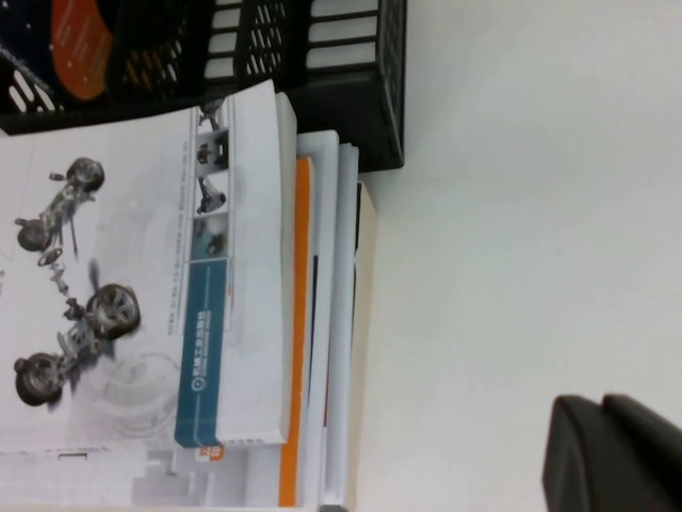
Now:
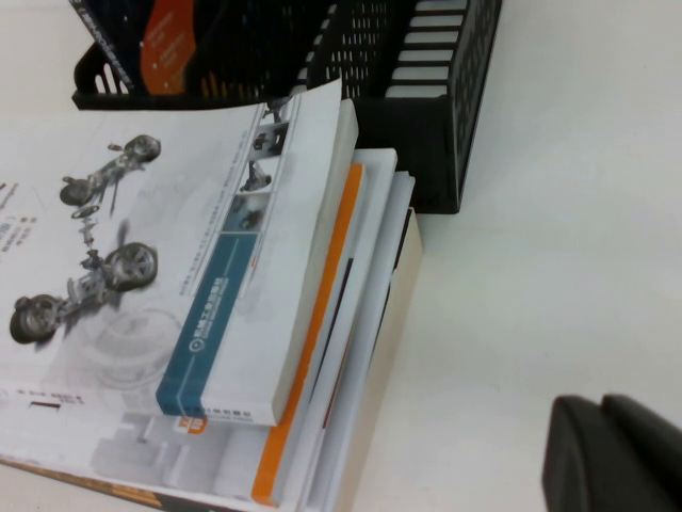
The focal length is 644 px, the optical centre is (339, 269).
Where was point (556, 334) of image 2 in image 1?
[508, 279]
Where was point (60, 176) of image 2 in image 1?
[12, 219]
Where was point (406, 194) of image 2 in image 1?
[353, 170]
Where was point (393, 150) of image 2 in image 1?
[334, 132]
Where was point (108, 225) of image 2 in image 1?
[77, 269]
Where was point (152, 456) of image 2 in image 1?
[184, 486]
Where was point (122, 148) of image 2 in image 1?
[64, 177]
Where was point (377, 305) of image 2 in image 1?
[347, 292]
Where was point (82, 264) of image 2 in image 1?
[65, 315]
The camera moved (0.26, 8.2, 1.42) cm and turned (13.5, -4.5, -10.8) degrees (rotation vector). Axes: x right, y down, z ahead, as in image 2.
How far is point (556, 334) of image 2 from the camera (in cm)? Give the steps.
In image 1: (508, 279)
Lens distortion: small
Corrected for the turn = (508, 279) rotated by (-13.5, 4.5, 10.8) degrees = (551, 475)
Shift in y = 475 - 334 = 141 px
Pixels from centre = 475 - 269 = 206 px
Depth = (focal length * move down - pixels from centre * move ahead) / shift = (644 * 8.2 - 206 * 1.42) / 141 = (5280.8 - 292.52) / 141 = 4988.28 / 141 = 35.4 cm
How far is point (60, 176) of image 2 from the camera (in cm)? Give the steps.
In image 1: (12, 219)
Lens distortion: small
Corrected for the turn = (12, 219) rotated by (-13.5, 4.5, 10.8) degrees = (74, 316)
Shift in y = 316 - 176 = 140 px
Pixels from centre = 316 - 269 = 47 px
Depth = (focal length * move down - pixels from centre * move ahead) / shift = (644 * 8.2 - 47 * 1.42) / 140 = (5280.8 - 66.74) / 140 = 5214.06 / 140 = 37.2 cm
